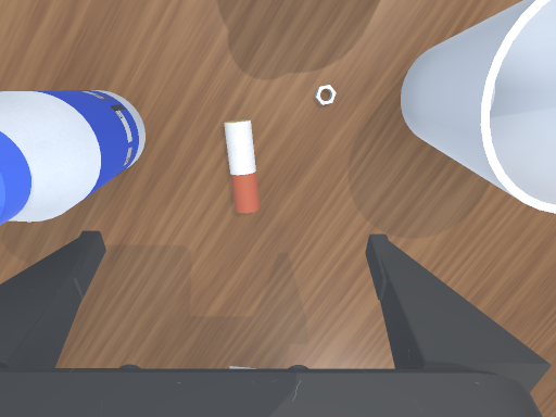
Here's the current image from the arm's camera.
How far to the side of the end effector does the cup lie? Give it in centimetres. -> 14.2 to the right
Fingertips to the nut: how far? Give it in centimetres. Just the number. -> 11.6
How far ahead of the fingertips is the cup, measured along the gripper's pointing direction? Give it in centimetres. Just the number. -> 9.4
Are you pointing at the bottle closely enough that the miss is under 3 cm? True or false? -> False
